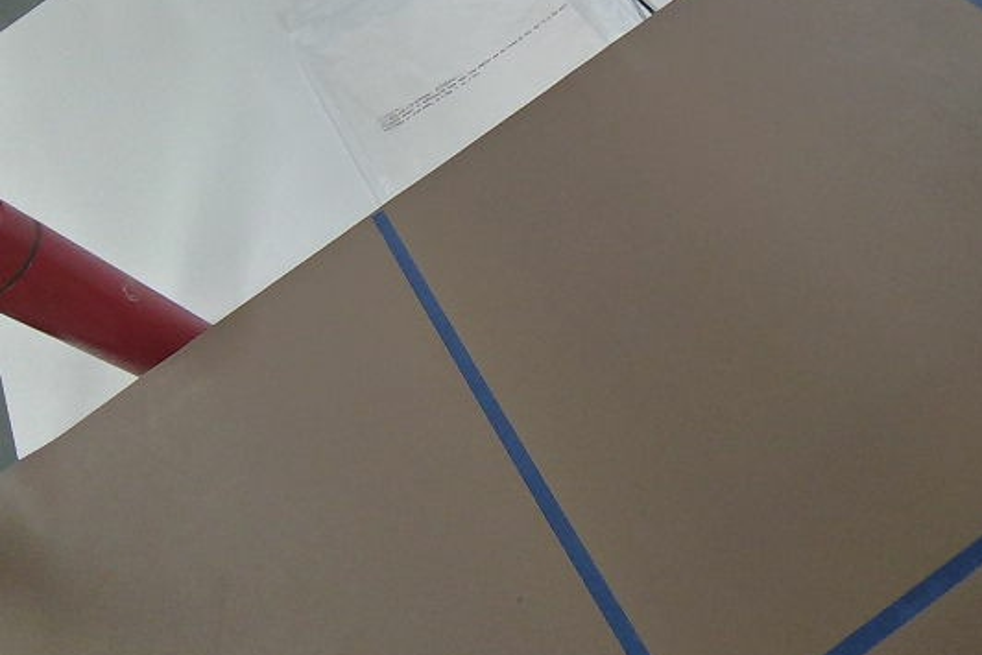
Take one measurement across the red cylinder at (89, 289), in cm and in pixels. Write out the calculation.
Real size ≈ 5.9 cm
Opposite edges: (60, 339), (105, 262)
Size in pixels = √((105 - 60)² + (339 - 262)²) = 89 px
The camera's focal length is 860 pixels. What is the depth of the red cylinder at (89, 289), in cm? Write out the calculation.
Distance = focal length · real size / size in pixels = 860 · 5.9 / 89 = 57.0 cm
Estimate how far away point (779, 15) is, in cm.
58.7
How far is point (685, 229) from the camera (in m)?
0.532
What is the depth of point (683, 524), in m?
0.452
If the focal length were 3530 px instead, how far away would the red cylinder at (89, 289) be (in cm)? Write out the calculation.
Distance = focal length · real size / size in pixels = 3530 · 5.9 / 89 = 234.0 cm
